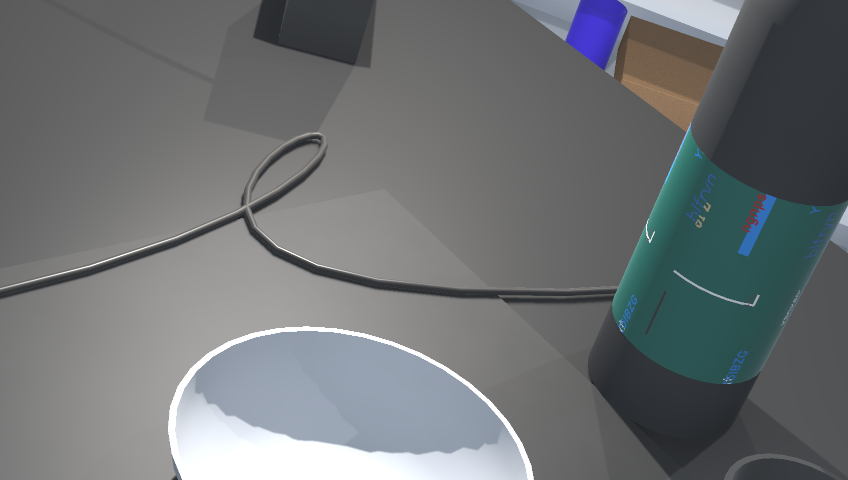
Work out how far the spot at (246, 422) is from the spot at (487, 322). [m] Digits only. 0.189
Pick the farther one: the spot at (588, 295) or the spot at (246, 422). spot at (588, 295)
At what distance from the camera does the spot at (829, 236) appear (m)? Digits only. 0.763
Find the distance between the spot at (766, 334) and the camera. [m] Digits only. 0.785
Where along the depth axis is the spot at (659, 315), counting from the camera (m)? Digits only. 0.786
